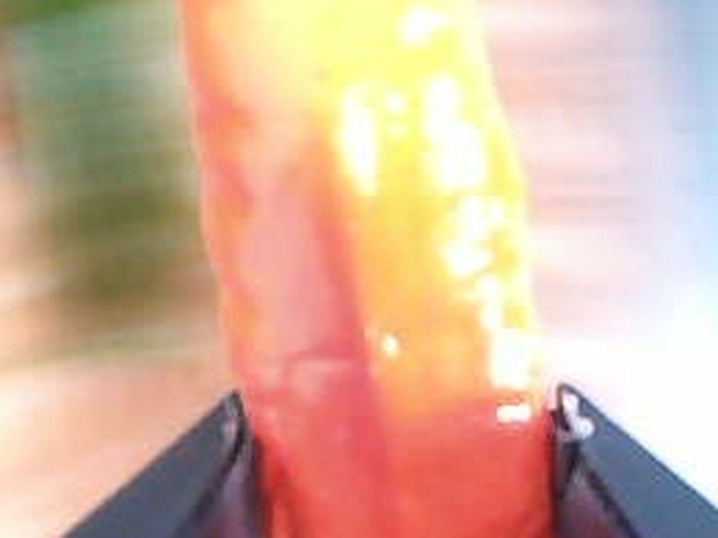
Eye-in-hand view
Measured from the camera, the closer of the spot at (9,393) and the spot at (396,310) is the spot at (396,310).
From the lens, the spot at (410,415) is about 115 mm away.
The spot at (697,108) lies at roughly 309 mm from the camera.
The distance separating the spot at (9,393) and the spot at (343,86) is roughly 131 mm.
